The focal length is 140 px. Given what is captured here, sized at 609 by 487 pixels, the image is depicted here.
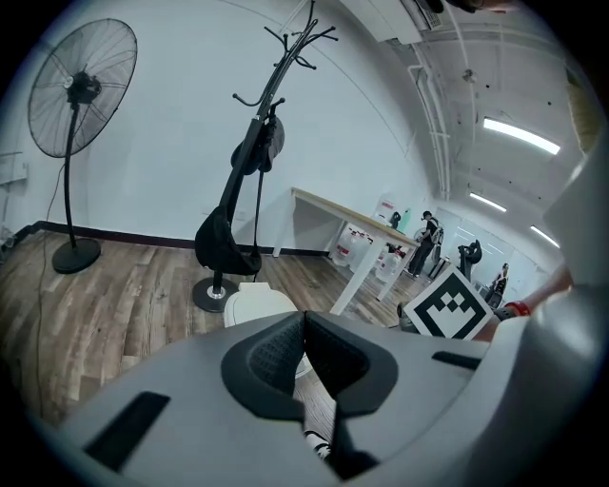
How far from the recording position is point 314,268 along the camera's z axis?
176.7 centimetres

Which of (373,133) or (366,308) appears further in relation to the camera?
(373,133)

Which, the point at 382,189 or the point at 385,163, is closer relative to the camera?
the point at 385,163

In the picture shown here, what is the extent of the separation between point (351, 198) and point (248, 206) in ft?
4.687

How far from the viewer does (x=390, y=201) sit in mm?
2337

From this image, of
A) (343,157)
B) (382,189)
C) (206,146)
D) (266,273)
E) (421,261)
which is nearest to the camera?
(206,146)

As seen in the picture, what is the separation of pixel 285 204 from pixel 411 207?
3.850 meters

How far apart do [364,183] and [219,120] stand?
1962 millimetres

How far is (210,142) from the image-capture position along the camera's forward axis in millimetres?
876

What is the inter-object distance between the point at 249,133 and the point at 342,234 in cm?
191.0

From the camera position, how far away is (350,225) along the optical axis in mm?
2246

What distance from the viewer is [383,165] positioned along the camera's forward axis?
2073 millimetres

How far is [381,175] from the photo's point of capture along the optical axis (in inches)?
83.97

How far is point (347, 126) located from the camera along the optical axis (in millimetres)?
1417

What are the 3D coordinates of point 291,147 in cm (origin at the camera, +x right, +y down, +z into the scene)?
(-12.0, -89.1, 123.9)

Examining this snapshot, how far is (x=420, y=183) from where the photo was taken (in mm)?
3195

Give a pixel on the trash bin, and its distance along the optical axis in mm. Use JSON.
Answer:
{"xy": [256, 303], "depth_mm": 427}

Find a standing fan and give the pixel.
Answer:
[78, 124]

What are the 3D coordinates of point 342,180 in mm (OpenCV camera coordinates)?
(485, -786, 1751)
